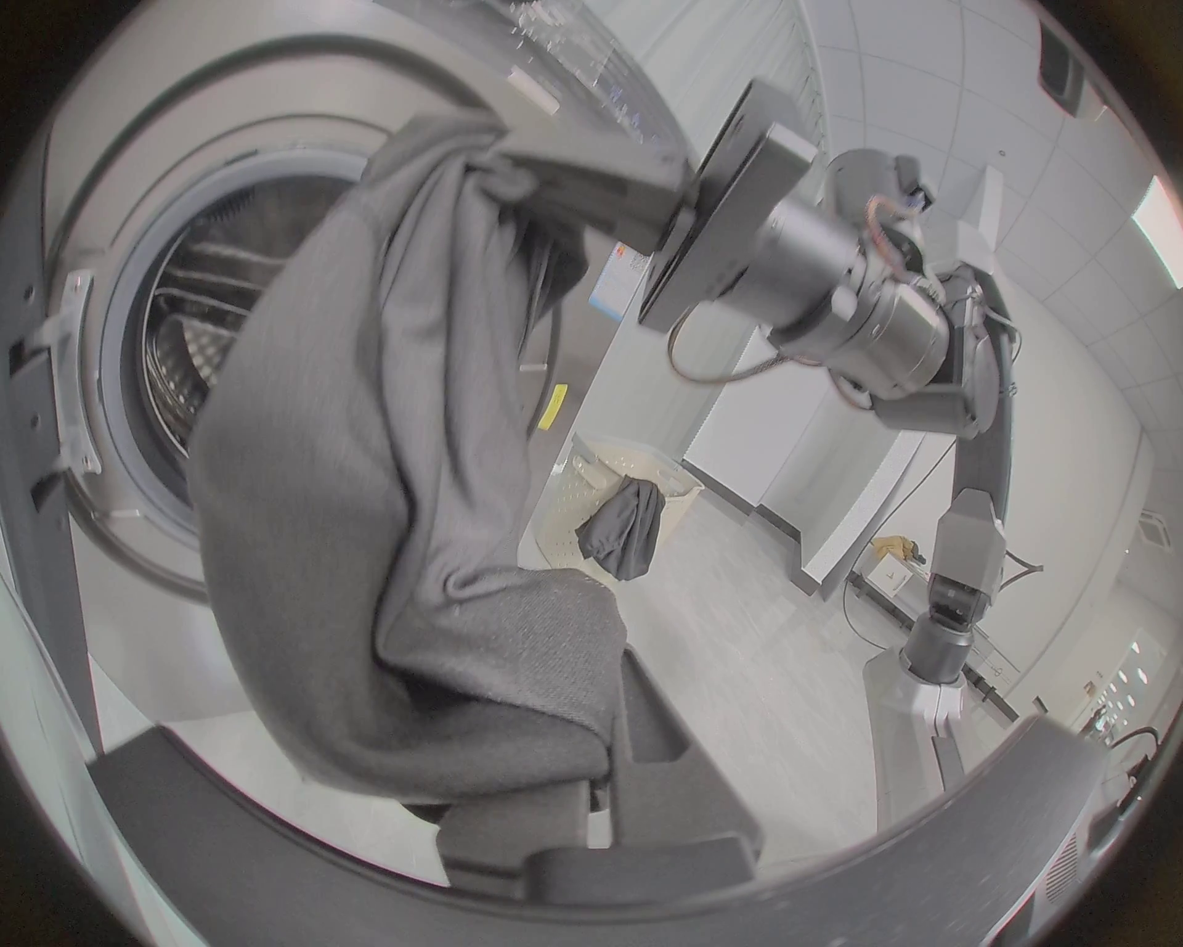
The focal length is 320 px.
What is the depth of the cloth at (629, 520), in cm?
72.6
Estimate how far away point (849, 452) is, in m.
2.009
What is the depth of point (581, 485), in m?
0.772
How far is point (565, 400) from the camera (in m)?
0.382
